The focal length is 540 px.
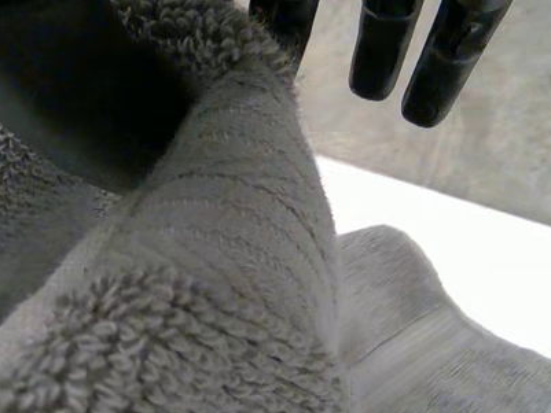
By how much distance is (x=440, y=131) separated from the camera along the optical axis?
67.9 centimetres

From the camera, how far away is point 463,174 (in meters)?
0.674

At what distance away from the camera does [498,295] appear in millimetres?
466

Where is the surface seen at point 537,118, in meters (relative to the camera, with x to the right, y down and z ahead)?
(0.278, -0.093, 0.616)

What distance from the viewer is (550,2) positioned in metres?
0.590

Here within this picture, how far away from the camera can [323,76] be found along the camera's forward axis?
75.9cm

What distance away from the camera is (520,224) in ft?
2.007

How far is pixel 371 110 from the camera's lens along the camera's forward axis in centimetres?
72.7

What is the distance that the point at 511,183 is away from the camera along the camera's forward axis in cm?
64.4

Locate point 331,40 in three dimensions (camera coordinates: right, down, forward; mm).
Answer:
(72, -219, 740)

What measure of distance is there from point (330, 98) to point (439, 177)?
18.2 cm

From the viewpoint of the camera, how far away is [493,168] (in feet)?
2.137

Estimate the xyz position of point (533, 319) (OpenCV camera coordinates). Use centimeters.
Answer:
(20.0, 8.9, 44.1)

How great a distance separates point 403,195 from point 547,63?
197 mm
